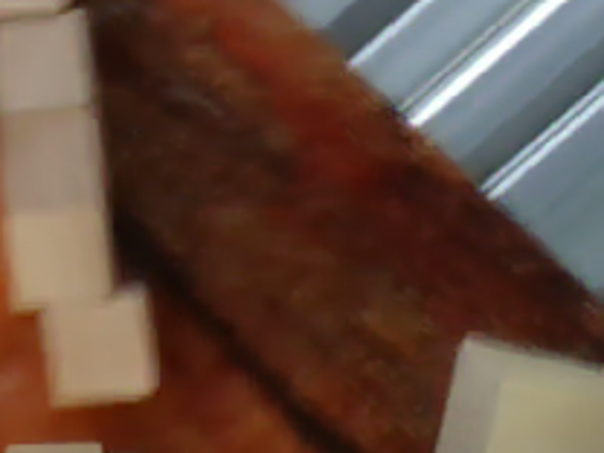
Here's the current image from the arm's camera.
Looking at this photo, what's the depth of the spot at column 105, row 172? 10.8in.
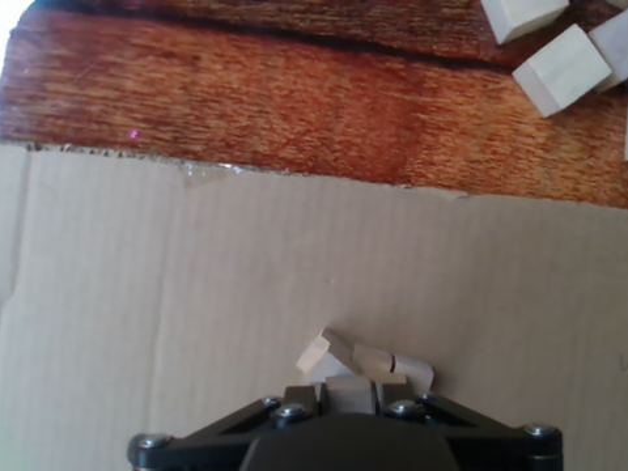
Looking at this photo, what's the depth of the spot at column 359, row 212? 12.4in.
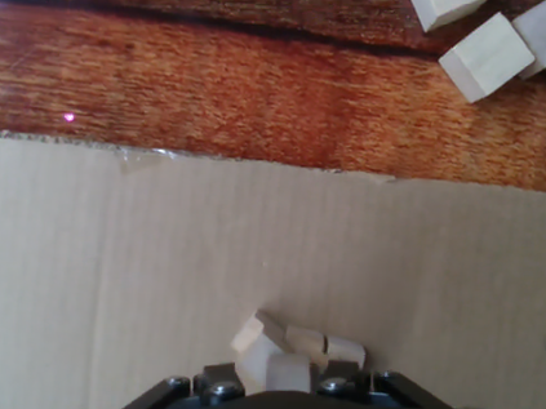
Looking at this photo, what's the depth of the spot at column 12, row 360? 12.9in.
